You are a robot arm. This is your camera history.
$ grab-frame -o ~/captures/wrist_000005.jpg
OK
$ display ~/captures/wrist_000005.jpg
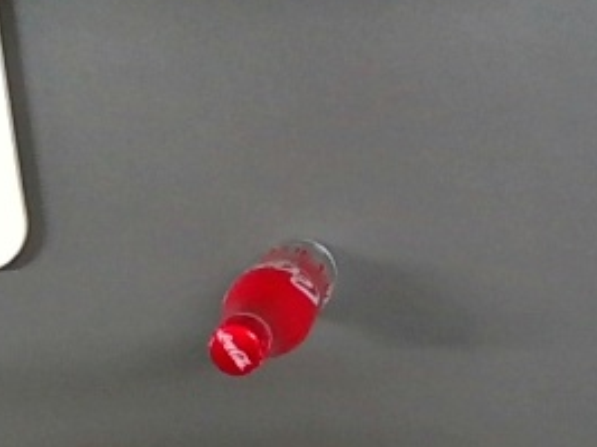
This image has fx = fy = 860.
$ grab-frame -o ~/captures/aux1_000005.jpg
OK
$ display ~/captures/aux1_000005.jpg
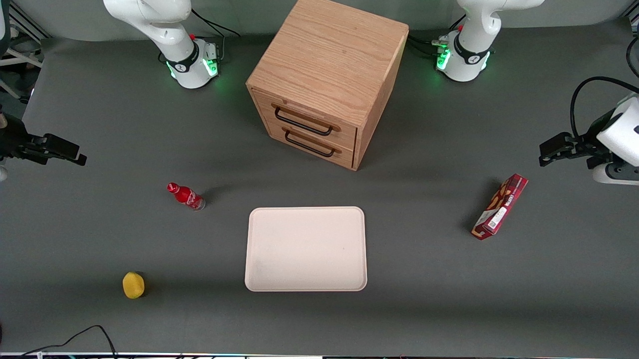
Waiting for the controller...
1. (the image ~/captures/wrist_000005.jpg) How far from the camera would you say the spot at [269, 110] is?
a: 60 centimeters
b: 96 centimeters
a
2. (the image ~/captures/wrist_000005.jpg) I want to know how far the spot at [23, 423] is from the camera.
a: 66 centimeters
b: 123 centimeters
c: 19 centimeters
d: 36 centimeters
a
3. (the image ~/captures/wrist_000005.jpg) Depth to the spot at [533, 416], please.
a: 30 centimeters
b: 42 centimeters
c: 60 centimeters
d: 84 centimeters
c
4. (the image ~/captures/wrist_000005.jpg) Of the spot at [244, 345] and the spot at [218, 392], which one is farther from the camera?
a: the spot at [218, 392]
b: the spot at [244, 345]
a
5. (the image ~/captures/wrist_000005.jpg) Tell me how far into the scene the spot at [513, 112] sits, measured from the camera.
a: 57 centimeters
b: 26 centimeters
a
